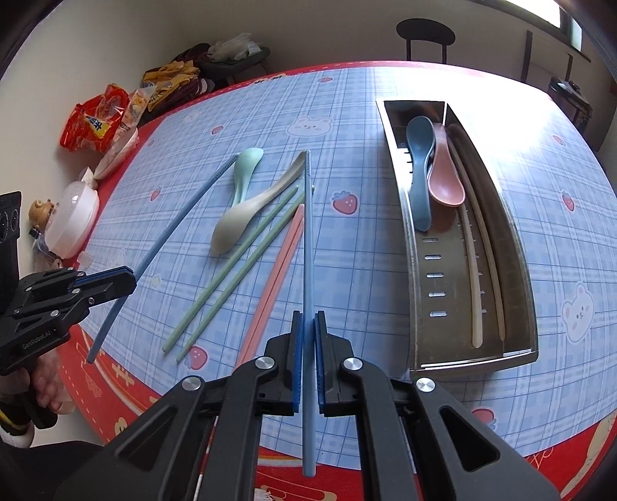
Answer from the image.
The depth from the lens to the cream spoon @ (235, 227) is 22.4 cm.
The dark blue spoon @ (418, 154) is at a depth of 21.1 cm.
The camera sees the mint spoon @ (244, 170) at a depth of 26.4 cm.
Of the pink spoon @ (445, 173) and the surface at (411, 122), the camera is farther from the surface at (411, 122).
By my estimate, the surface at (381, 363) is 15.7 cm from the camera.
